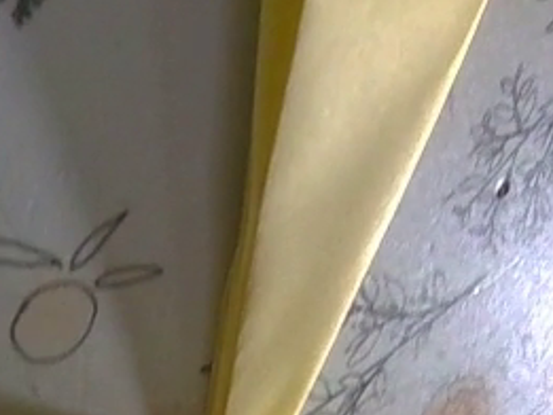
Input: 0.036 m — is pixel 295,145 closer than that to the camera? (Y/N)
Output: N
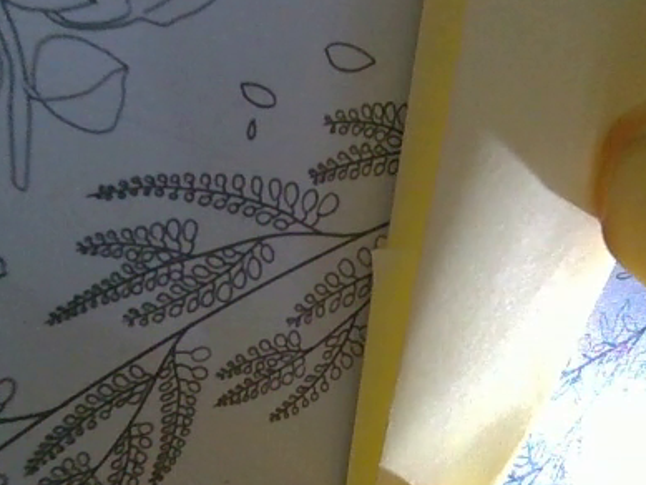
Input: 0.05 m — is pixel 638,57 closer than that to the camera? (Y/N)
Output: N
